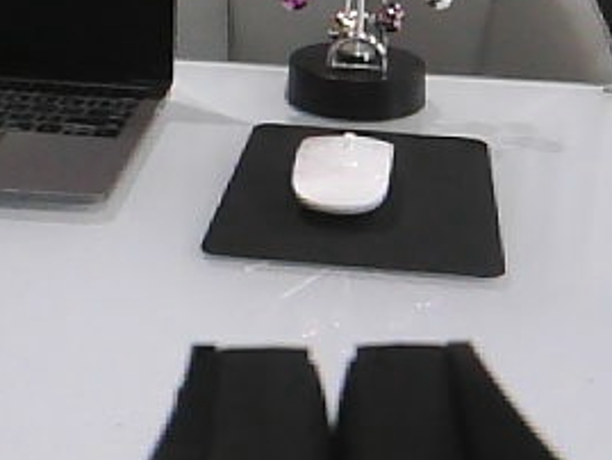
From where the picture was taken, the spot at pixel (308, 319) is about 550 millimetres away.
Of the spot at pixel (151, 395) and the spot at pixel (503, 447), the one with the larger depth is the spot at pixel (151, 395).
Seen from the camera, the spot at pixel (483, 256) lies at a depth of 620 millimetres.
Of the spot at pixel (92, 7) and the spot at pixel (83, 333), the camera is closer to the spot at pixel (83, 333).
The range from the camera to the spot at pixel (494, 322) is 556 millimetres.
